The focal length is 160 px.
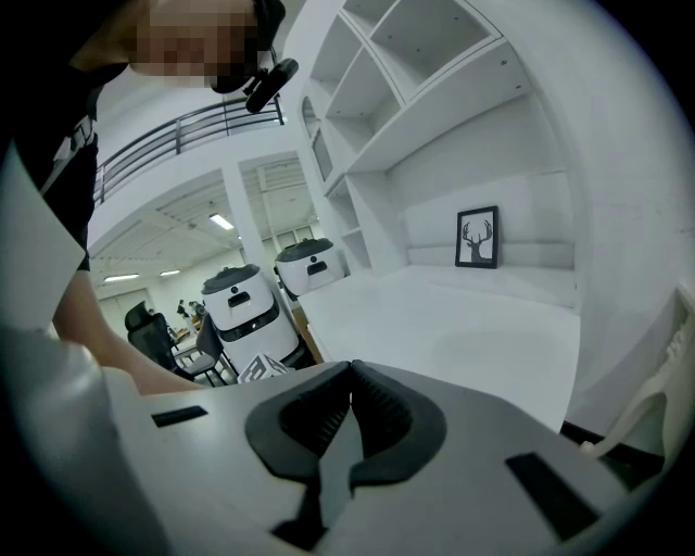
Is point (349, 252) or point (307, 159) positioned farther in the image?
point (307, 159)

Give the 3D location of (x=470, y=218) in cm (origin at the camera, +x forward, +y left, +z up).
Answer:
(50.1, -43.2, 22.3)

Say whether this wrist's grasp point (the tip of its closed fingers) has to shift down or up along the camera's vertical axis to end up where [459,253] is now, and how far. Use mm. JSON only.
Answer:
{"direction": "up", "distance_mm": 152}

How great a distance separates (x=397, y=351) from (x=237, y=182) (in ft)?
7.949

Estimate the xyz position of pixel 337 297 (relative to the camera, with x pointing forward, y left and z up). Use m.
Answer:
(0.723, 0.065, -0.076)

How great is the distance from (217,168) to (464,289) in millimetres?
2675

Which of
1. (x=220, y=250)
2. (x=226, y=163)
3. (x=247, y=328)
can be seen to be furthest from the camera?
(x=220, y=250)

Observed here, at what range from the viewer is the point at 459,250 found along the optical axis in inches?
21.62

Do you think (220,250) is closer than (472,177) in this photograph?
No

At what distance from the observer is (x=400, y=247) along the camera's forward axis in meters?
0.833

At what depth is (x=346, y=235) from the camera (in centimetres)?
94.4

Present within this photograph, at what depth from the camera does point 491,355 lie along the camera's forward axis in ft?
0.662

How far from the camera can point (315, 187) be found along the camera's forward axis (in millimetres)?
1794

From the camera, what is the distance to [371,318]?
1.469ft

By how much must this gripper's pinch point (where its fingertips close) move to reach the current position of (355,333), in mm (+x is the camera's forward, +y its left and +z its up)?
(293, -16, -82)

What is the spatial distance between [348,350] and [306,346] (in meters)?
1.323

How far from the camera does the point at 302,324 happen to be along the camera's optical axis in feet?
3.566

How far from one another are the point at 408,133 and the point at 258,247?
77.07 inches

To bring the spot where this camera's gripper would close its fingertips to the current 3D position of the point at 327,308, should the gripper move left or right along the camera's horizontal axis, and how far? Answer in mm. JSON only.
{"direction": "left", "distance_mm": 86}

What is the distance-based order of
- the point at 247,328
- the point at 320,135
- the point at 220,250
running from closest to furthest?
1. the point at 320,135
2. the point at 247,328
3. the point at 220,250

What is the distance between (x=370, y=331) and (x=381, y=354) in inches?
3.55

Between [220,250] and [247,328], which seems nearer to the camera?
[247,328]

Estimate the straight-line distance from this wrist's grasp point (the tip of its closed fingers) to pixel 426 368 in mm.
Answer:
202

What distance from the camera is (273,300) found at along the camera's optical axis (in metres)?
1.349

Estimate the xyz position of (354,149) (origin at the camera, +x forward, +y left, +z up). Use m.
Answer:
(0.679, -0.013, 0.639)

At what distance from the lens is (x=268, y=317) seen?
1.246 metres

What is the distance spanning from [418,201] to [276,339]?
55.33 inches
